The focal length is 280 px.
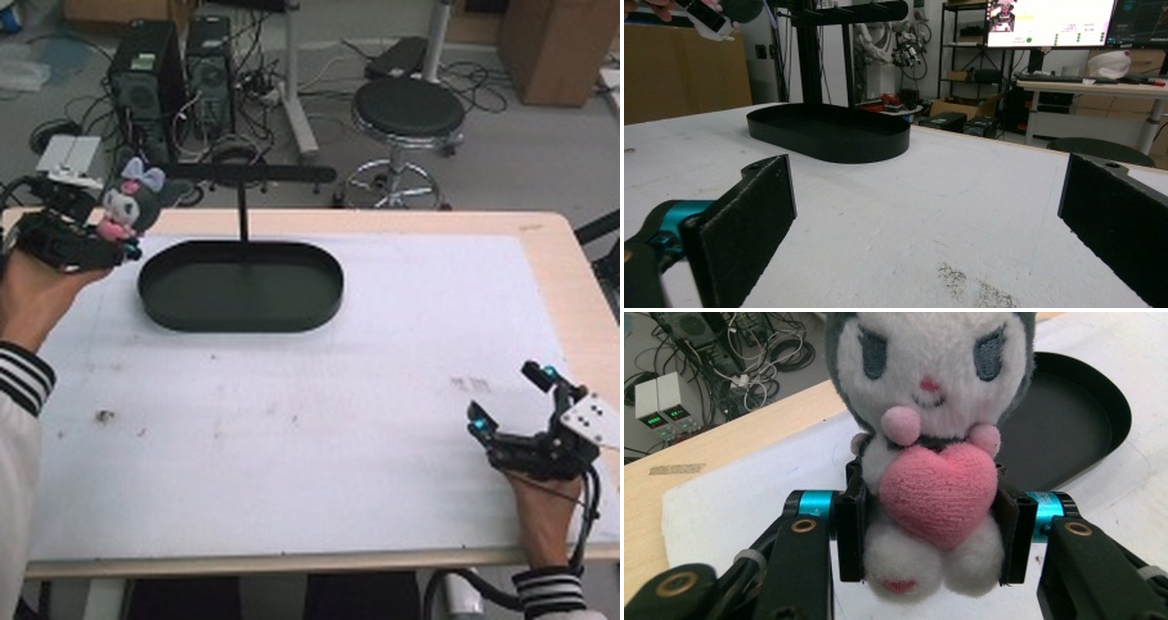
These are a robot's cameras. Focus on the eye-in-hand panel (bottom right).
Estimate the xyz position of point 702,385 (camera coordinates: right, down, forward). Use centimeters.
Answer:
(-91.4, -37.8, 129.7)

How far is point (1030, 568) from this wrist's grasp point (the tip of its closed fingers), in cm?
18.5

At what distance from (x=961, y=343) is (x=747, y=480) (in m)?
0.307

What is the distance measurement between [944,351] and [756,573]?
2.51 inches

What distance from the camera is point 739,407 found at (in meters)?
1.235

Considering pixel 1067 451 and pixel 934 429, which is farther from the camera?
pixel 1067 451

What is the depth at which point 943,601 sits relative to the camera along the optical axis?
0.763ft

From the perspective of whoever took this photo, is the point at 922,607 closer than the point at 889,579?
No

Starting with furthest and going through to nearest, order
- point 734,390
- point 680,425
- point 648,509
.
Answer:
point 734,390
point 680,425
point 648,509

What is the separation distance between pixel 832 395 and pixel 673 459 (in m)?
0.214

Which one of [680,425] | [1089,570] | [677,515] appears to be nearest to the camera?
[1089,570]

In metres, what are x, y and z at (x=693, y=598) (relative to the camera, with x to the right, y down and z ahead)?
(-0.036, 0.024, 0.050)

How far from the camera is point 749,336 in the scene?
1.406 meters

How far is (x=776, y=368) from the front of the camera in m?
1.351

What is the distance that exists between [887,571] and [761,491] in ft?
0.865

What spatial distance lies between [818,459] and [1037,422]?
251 millimetres

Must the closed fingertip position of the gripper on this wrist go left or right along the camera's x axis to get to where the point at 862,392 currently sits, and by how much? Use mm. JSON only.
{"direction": "left", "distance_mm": 17}

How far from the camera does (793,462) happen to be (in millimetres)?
310

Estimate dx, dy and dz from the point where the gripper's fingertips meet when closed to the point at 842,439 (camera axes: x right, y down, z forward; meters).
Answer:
(-0.071, -0.038, 0.208)

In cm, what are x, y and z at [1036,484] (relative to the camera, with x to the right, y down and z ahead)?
(14.1, 1.8, 27.8)

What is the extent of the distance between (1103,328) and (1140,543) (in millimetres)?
306

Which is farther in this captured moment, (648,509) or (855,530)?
(648,509)

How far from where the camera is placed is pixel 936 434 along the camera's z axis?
6.0 cm

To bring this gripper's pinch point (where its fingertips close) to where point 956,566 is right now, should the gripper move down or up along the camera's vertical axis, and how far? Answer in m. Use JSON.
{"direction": "down", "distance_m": 0.019}

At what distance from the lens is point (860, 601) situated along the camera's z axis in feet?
0.776

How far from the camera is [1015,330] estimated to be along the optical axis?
0.053m

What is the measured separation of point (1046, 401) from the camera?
328mm
